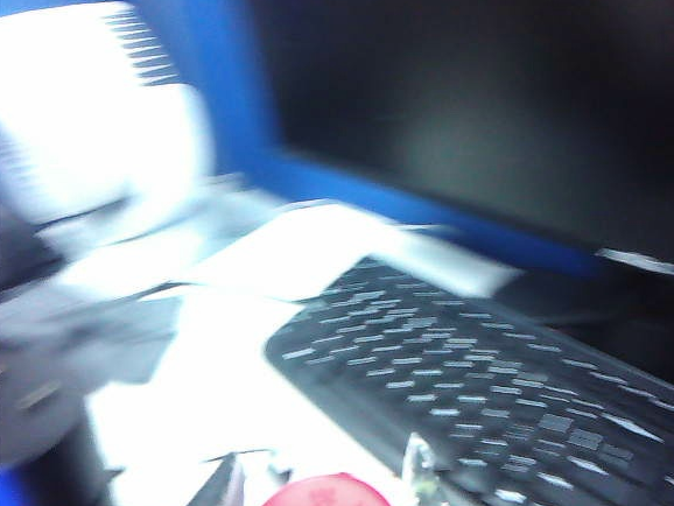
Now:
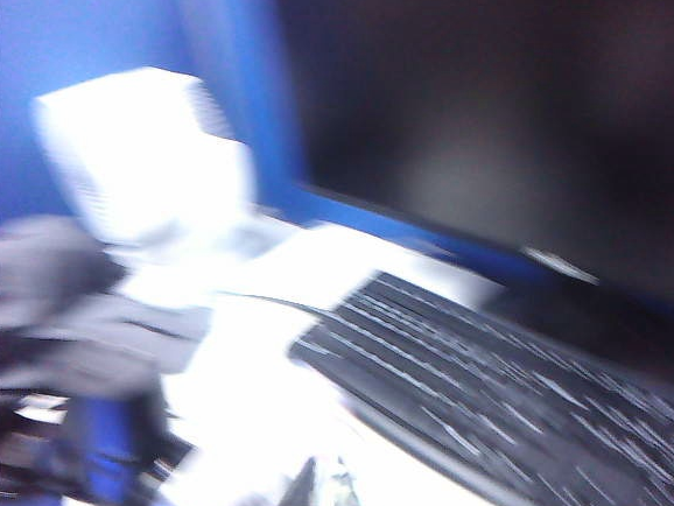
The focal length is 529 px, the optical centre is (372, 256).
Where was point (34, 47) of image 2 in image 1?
out of view
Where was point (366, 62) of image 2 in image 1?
out of view
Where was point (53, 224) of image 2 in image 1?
out of view
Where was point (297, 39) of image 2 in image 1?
out of view
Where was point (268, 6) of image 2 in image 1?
out of view
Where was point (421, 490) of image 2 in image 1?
out of view
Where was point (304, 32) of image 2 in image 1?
out of view
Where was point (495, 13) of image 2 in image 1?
out of view
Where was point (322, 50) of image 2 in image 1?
out of view
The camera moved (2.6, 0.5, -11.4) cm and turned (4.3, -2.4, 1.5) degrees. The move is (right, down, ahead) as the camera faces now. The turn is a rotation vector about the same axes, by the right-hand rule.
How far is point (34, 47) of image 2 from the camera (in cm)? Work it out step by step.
Match in image 1: out of view, so can't triangulate
Estimated depth ≈ 68.9 cm
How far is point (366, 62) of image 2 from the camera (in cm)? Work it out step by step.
Match in image 1: out of view, so can't triangulate
Estimated depth ≈ 42.7 cm
